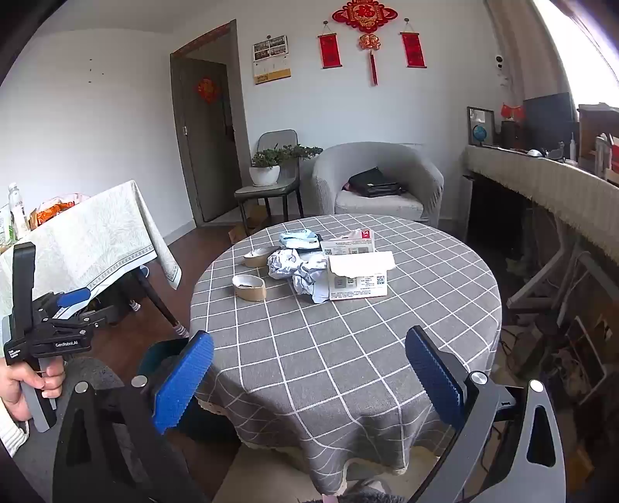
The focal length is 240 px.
Operator: Distance of pixel [204, 406] from the lens?
Robot: 0.31m
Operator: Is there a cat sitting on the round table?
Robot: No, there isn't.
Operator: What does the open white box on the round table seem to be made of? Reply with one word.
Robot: Cardboard
Operator: what is distance between the potted plant at [266, 170] and pixel [460, 271]
Robot: 1.48m
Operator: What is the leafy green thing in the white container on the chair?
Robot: A potted plant
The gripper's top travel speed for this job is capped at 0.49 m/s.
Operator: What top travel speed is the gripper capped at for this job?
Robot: The gripper's top travel speed is capped at 0.49 m/s.
